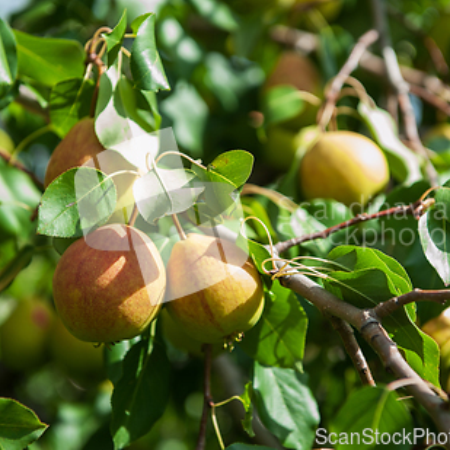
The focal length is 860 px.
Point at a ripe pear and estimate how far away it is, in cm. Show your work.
Position in the image: (109, 284)
Edges: (77, 337), (141, 232)
Span in the image = √((141 - 77)² + (337 - 232)²) = 123 px
Physical span ≈ 6.3 cm
Distance = focal length · physical span / span in the image = 860 · 6.3 / 123 = 44.0 cm
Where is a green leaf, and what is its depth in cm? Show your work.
Position in the image: (140, 392)
Edges: (123, 447), (155, 340)
Span in the image = √((155 - 123)² + (447 - 340)²) = 112 px
Physical span ≈ 7.0 cm
Distance = focal length · physical span / span in the image = 860 · 7.0 / 112 = 53.8 cm
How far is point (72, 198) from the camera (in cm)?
44.0
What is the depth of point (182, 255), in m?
0.459
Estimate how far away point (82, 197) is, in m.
0.440
